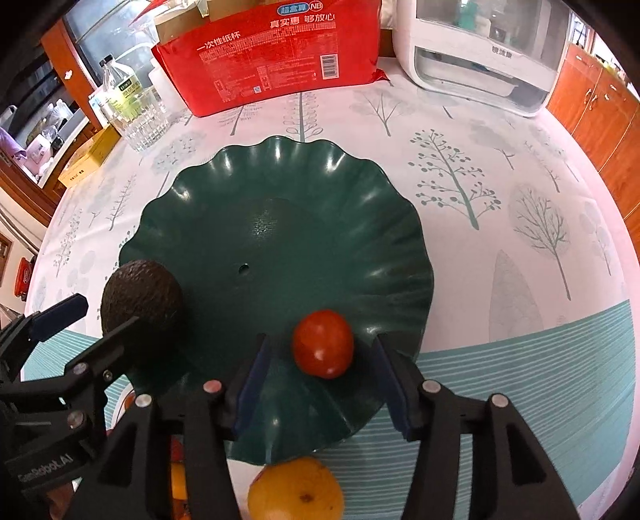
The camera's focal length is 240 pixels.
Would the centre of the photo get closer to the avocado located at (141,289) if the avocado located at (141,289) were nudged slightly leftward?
No
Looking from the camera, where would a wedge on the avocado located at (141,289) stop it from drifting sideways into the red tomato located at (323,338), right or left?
Right
